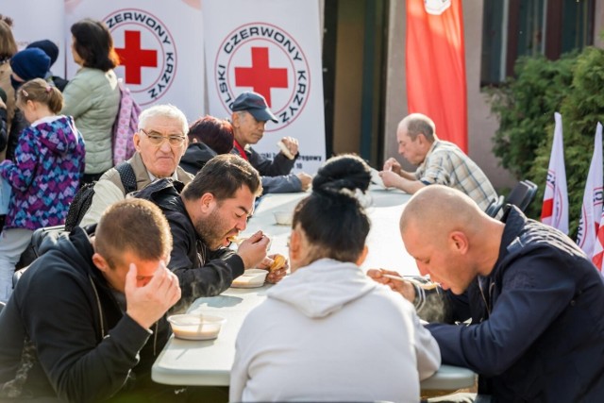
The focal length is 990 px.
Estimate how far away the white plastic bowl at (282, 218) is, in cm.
548.8
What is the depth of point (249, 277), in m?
3.754
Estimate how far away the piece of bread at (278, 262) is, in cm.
393.4
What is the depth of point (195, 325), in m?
2.928
